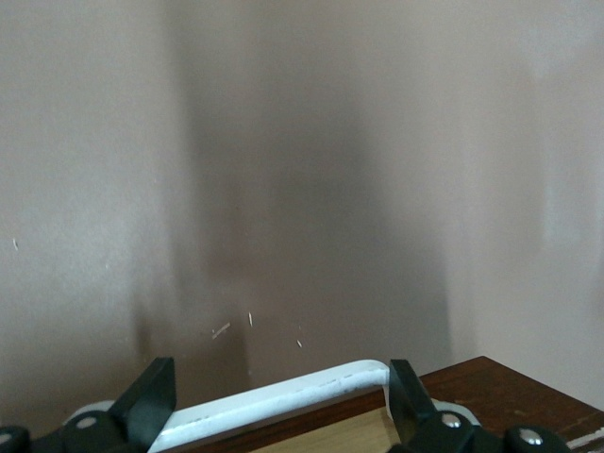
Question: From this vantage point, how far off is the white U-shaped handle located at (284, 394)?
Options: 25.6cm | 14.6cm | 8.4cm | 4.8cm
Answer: 14.6cm

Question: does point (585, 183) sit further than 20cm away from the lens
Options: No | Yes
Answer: Yes

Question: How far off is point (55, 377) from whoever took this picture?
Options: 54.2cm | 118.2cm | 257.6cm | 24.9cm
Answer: 24.9cm

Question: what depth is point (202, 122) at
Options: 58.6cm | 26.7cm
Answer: 26.7cm

